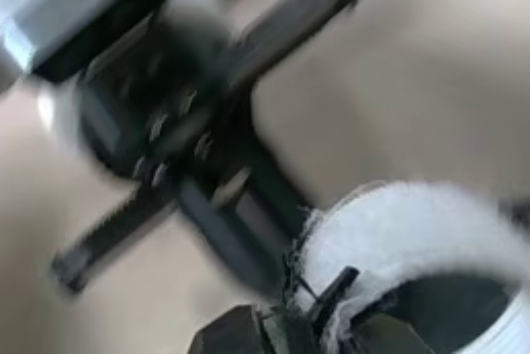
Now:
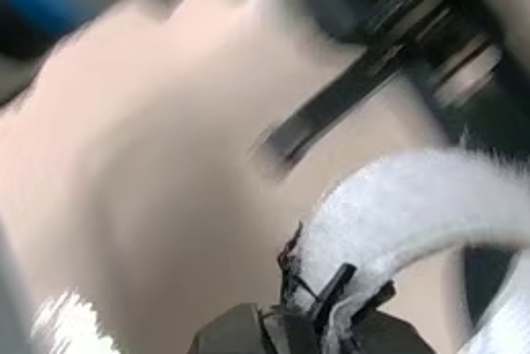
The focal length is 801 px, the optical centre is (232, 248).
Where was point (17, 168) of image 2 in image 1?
out of view
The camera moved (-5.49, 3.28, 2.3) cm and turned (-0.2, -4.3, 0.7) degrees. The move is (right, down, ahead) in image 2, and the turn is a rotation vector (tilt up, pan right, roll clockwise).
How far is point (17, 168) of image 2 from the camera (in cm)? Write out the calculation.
Same point in image 1: out of view, so can't triangulate
Depth ≈ 42.6 cm
